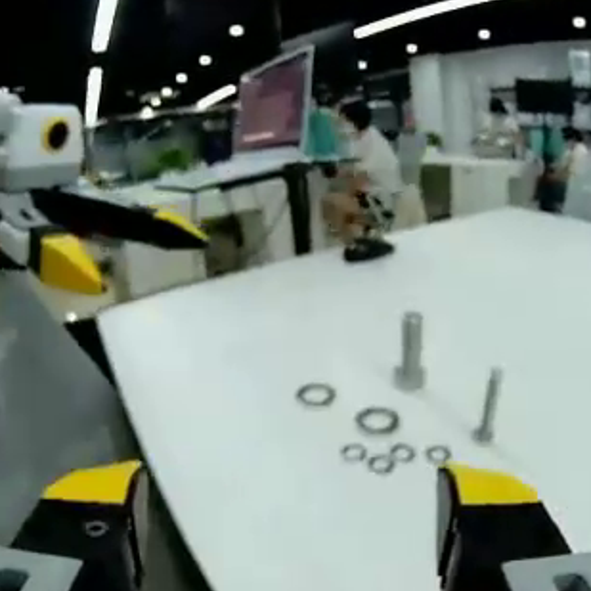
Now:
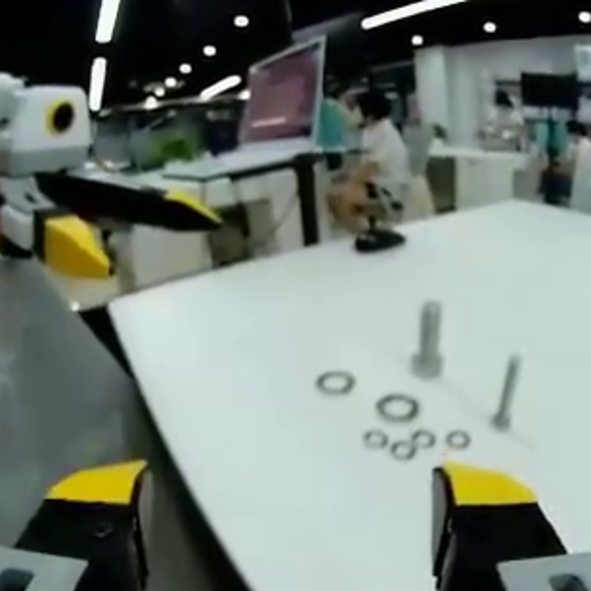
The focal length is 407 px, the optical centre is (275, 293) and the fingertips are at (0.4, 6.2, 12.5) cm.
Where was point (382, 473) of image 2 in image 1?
[361, 486]
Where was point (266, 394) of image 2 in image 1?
[248, 406]
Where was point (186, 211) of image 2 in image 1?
[174, 229]
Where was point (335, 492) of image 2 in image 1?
[311, 505]
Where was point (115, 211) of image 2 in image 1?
[107, 228]
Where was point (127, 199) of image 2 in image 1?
[118, 217]
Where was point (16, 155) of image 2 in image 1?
[12, 172]
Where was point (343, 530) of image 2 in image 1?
[317, 544]
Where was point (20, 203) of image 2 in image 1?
[15, 219]
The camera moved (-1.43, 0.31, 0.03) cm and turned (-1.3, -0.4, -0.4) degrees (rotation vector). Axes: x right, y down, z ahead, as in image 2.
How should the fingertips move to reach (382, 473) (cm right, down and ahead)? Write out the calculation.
In image 1: (361, 486)
Lens distortion: too large to triangulate
Depth ≈ 24.6 cm
Right of the camera ≈ 7.1 cm
Down from the camera ≈ 12.0 cm
From the fingertips = (right, down, depth) − fingertips = (7.1, 12.0, 24.6) − (0.4, 6.2, 12.5) = (6.7, 5.8, 12.1) cm
Would closing now pinch that exact spot? no
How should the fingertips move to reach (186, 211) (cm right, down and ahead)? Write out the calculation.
In image 1: (174, 229)
Lens distortion: small
Without the rotation = (174, 229) rotated by (1.3, 0.4, 0.4) degrees = (177, 219)
Disparity in x = 177 − 186 = -9 px, too small to triangulate
Depth ≈ 28.3 cm
Right of the camera ≈ -6.4 cm
Down from the camera ≈ -5.9 cm
From the fingertips = (right, down, depth) − fingertips = (-6.4, -5.9, 28.3) − (0.4, 6.2, 12.5) = (-6.8, -12.1, 15.8) cm
Would closing now pinch that exact spot? no
